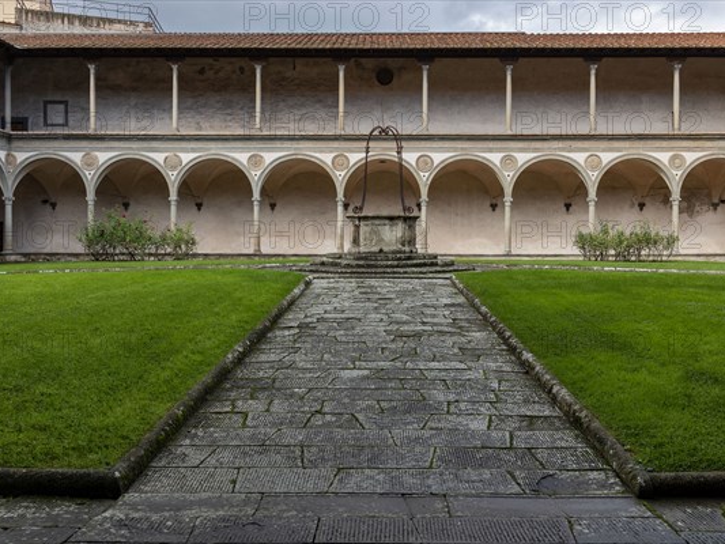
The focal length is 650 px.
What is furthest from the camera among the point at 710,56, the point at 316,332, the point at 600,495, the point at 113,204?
the point at 113,204

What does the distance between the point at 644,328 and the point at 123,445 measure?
585cm

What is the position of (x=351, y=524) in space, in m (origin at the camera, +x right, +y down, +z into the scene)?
(-0.06, 1.40, 3.61)

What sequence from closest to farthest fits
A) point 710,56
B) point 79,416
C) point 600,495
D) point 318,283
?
point 600,495 < point 79,416 < point 318,283 < point 710,56

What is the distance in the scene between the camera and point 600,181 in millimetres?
28663

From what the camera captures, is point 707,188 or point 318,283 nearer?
point 318,283

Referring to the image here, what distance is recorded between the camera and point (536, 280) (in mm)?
12134

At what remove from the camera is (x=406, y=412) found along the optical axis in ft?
18.2

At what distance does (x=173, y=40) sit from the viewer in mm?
27636

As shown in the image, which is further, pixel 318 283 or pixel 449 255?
pixel 449 255

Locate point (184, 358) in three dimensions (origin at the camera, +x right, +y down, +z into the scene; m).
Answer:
(-1.79, 0.87, 6.57)

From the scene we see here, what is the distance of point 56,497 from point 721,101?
102 feet

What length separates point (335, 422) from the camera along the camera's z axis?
5.36 m

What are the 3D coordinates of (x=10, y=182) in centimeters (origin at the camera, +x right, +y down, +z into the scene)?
(-1358, -344, 2535)

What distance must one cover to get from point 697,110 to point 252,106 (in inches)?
773

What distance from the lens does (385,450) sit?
15.6 ft

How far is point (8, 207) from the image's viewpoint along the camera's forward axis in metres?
25.6

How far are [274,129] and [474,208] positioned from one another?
9.58 metres

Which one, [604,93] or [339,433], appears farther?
[604,93]

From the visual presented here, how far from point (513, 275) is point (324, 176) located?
17.0 metres

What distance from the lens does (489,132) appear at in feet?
93.4

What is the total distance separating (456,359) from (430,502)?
11.0 feet

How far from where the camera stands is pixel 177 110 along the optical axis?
27.4 m
